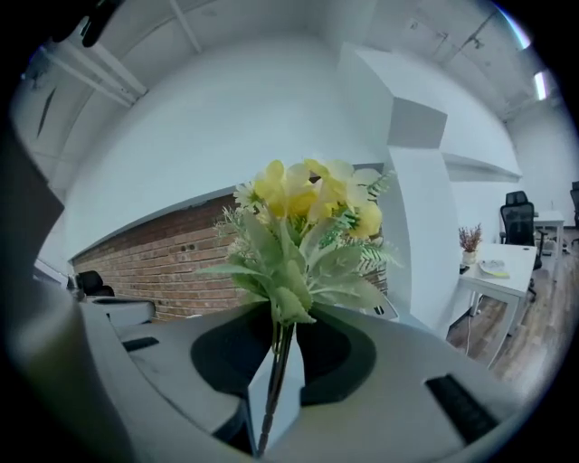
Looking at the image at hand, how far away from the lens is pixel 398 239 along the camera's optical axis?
52.6 cm

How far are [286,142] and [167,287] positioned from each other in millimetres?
1108

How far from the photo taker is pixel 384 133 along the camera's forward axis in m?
0.439

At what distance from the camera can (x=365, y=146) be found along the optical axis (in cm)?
51.5

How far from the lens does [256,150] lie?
528mm

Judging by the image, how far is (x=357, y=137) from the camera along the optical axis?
1.691ft

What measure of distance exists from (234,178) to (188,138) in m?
0.395

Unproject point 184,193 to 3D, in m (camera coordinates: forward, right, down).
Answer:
(0.540, -0.497, -0.175)

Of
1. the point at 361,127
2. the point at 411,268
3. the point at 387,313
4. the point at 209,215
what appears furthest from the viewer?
the point at 209,215

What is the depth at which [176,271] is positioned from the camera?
0.684 metres

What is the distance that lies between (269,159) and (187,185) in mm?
403

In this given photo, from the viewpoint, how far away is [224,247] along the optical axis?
67.2 cm

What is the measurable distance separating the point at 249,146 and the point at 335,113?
44.0 cm

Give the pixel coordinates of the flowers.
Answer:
(304,236)

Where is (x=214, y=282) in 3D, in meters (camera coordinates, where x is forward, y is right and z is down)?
(0.675, -0.413, 0.292)

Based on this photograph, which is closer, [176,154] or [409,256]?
[409,256]

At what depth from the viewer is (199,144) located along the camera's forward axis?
0.535 meters

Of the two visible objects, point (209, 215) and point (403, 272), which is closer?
point (403, 272)
